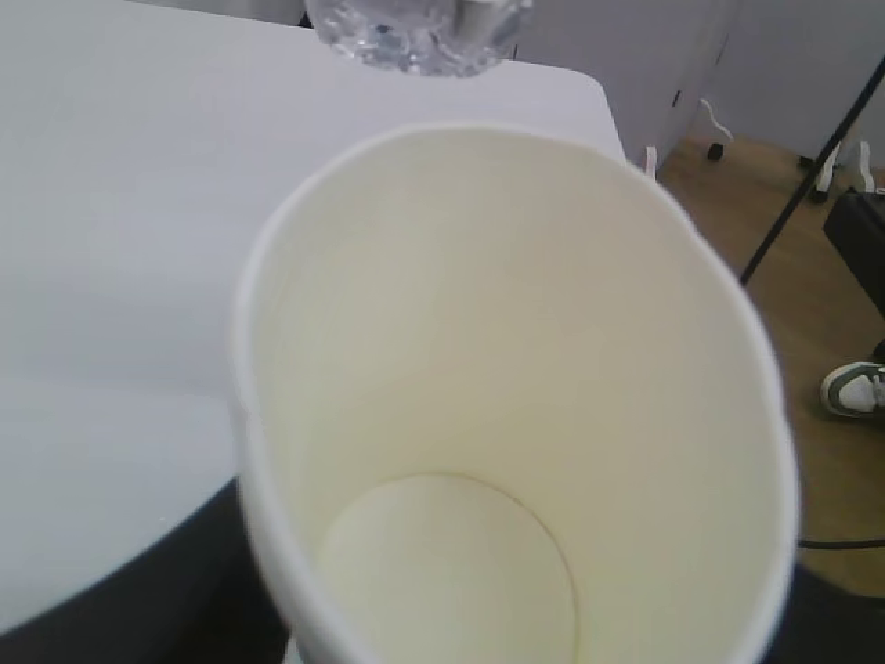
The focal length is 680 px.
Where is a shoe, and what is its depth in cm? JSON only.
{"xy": [852, 390], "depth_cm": 129.6}
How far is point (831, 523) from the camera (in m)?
1.124
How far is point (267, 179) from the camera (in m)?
0.349
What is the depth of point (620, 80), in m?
1.472
